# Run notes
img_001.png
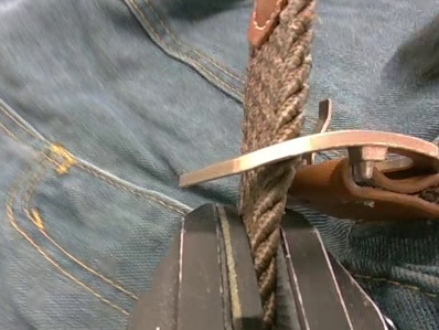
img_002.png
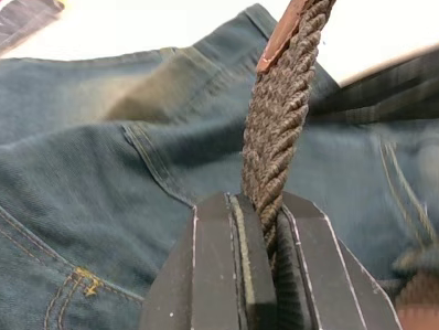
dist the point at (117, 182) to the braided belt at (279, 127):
192 millimetres
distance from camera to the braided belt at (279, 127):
81 millimetres
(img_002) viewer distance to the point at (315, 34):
85 millimetres
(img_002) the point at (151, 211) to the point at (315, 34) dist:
181 millimetres
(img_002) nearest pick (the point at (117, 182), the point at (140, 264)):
the point at (140, 264)
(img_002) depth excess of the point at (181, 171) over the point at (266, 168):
196 millimetres
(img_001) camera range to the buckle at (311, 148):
66 millimetres
